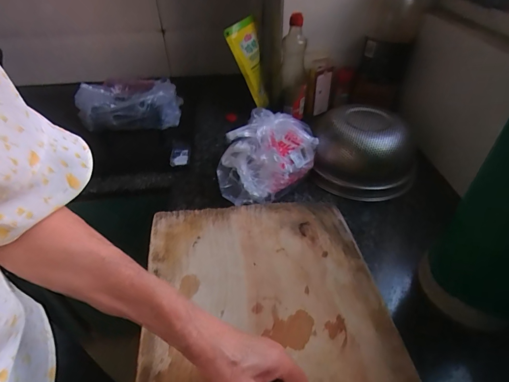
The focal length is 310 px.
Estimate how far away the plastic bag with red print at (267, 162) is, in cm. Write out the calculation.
Opposite edges: (218, 163), (313, 163)
True span ≈ 17.1 cm
Apparent span = 313 − 218 = 95 px
Depth = focal length × true span ÷ apparent span = 310 × 17.1 ÷ 95 = 55.8 cm
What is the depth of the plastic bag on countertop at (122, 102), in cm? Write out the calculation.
Opposite edges: (75, 105), (182, 102)
True span ≈ 27.2 cm
Apparent span = √((182 − 75)² + (105 − 102)²) = 107 px
Depth = focal length × true span ÷ apparent span = 310 × 27.2 ÷ 107 = 78.8 cm
